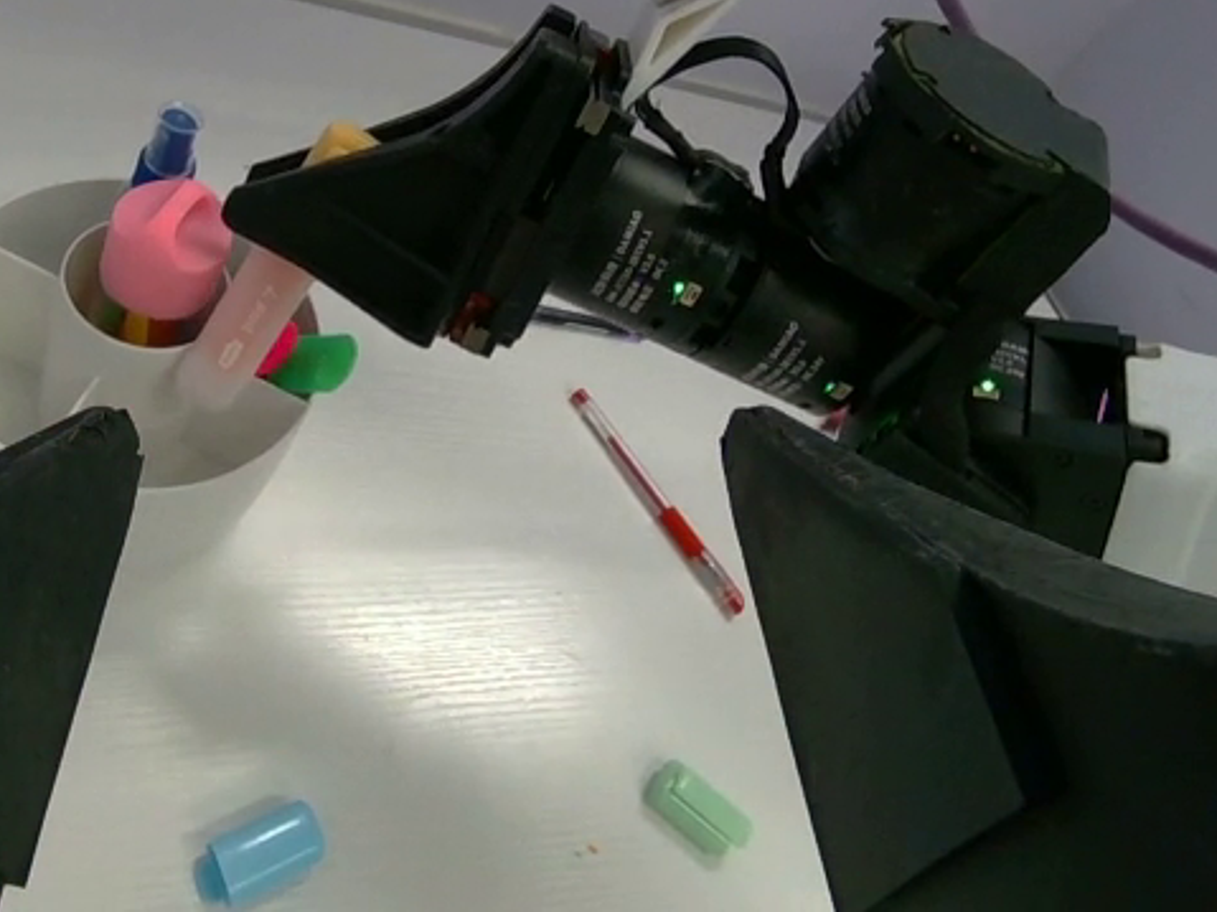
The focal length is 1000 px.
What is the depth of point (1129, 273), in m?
0.874
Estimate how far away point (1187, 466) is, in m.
0.269
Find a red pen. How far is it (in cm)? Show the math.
Location: (710, 575)
Opposite edges: (572, 395), (739, 610)
Span in the image = √((739 − 572)² + (610 − 395)²) = 272 px
Real span ≈ 14.6 cm
Depth = focal length × real span ÷ span in the image = 1000 × 14.6 ÷ 272 = 53.7 cm
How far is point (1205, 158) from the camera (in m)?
0.829
